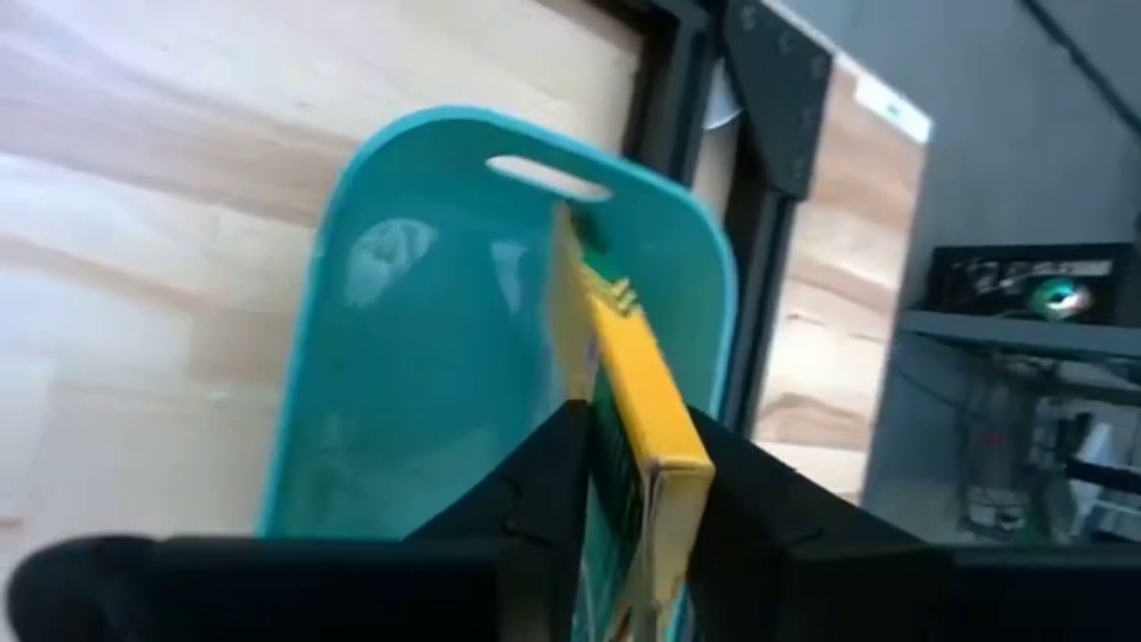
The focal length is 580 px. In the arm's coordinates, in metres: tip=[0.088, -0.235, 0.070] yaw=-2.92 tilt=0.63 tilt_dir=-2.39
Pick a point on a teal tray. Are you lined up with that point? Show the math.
Teal tray: pixel (419, 339)
Where the gripper would land if lowered vertically: (464, 370)
Gap right in the picture ≈ -0.014 m
Gap up in the picture ≈ 0.010 m
Picture right, in the arm's axes = (cos(yaw), sin(yaw)) = (cos(-2.92), sin(-2.92)) = (-0.976, -0.220)
Picture up, in the arm's axes = (-sin(yaw), cos(yaw)) = (0.220, -0.976)
Move = gap right · picture right + gap up · picture up = -0.014 · (-0.976, -0.220) + 0.010 · (0.220, -0.976) = (0.016, -0.007) m
Target = tip + move = (0.088, -0.235) + (0.016, -0.007) = (0.104, -0.242) m
Distance to move = √(0.016² + (-0.007)²) = 0.017 m
Lined up (within 0.02 m)? 0.017 < 0.02, so yes
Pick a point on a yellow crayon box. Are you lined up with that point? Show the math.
Yellow crayon box: pixel (628, 428)
Where the gripper would land if lowered vertically: (464, 370)
Gap right in the picture ≈ -0.015 m (measured parallel to the ground, though from here the point appears right of the landing spot)
Gap up in the picture ≈ 0.005 m (measured parallel to the ground, though from here the point appears below the landing spot)
Picture right, in the arm's axes = (cos(yaw), sin(yaw)) = (cos(-2.92), sin(-2.92)) = (-0.976, -0.220)
Picture up, in the arm's axes = (-sin(yaw), cos(yaw)) = (0.220, -0.976)
Move = gap right · picture right + gap up · picture up = -0.015 · (-0.976, -0.220) + 0.005 · (0.220, -0.976) = (0.016, -0.002) m
Target = tip + move = (0.088, -0.235) + (0.016, -0.002) = (0.104, -0.237) m
Distance to move = √(0.016² + (-0.002)²) = 0.016 m
Lined up (within 0.02 m)? 0.016 < 0.02, so yes
